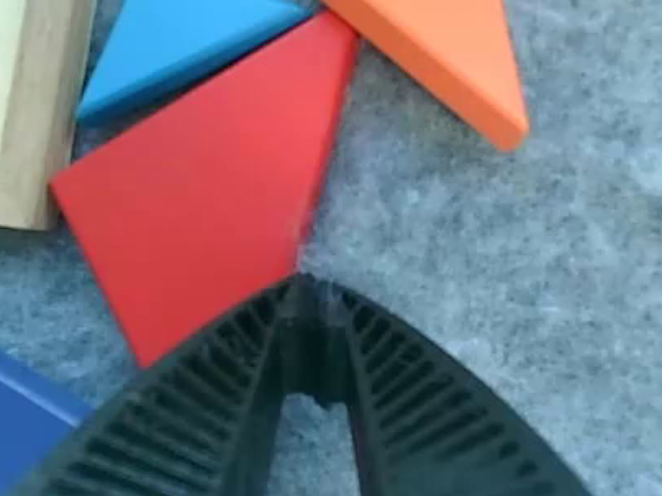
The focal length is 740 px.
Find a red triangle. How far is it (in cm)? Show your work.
Pixel: (187, 213)
Endpoints: (96, 273), (336, 124)
Apparent size = √((336 - 96)² + (273 - 124)²) = 282 px
Actual size ≈ 4.9 cm
Distance from the camera = focal length · actual size / apparent size = 740 · 4.9 / 282 = 12.9 cm
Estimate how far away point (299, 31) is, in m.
0.130
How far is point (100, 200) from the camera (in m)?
0.129
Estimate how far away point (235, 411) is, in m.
0.095
